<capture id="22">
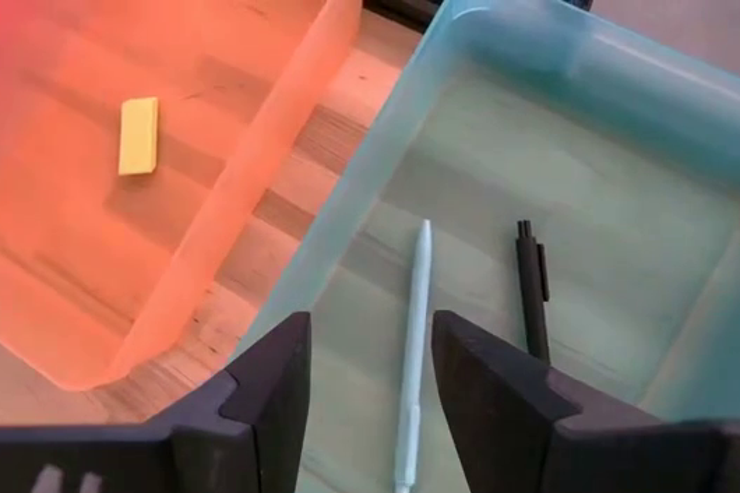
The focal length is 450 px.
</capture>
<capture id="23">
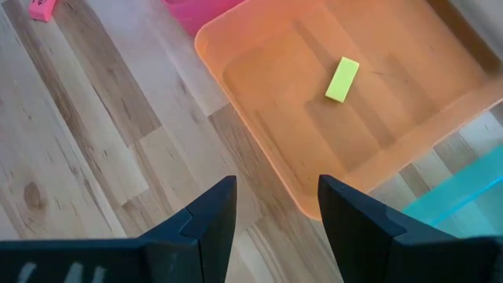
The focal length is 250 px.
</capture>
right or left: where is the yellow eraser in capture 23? right
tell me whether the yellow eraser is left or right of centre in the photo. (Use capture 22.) left
